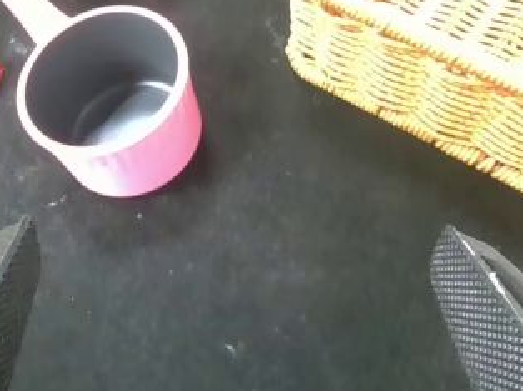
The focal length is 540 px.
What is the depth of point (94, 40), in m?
0.289
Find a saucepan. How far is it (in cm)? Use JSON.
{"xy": [107, 103], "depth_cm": 32.1}
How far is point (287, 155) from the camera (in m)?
0.287
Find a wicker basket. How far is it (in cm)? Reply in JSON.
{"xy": [470, 69], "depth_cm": 21.0}
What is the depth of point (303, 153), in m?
0.285
